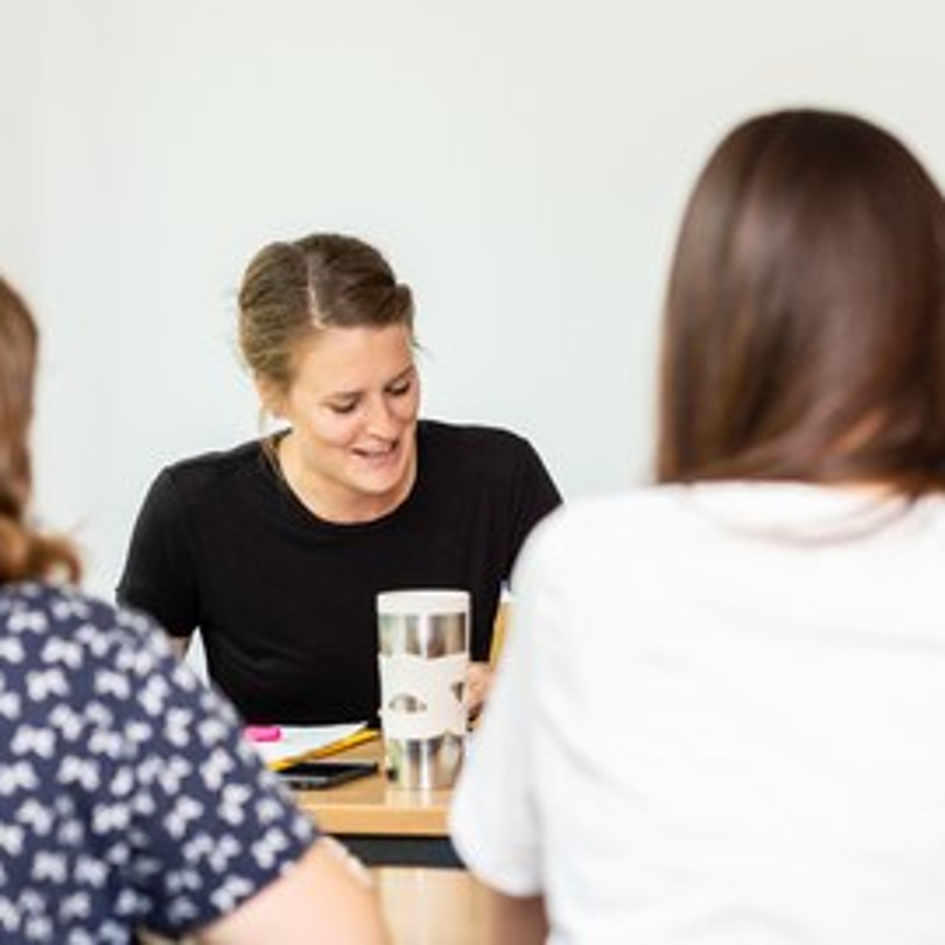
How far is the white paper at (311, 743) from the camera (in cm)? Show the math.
Edges: (249, 741), (375, 735)
Physical size ~ 13.8 cm
Apparent size = sqrt((375 - 249)**2 + (741 - 735)**2) = 126 px
Focal length ~ 2160 px
Depth = focal length * physical size / apparent size = 2160 * 13.8 / 126 = 236.6 cm
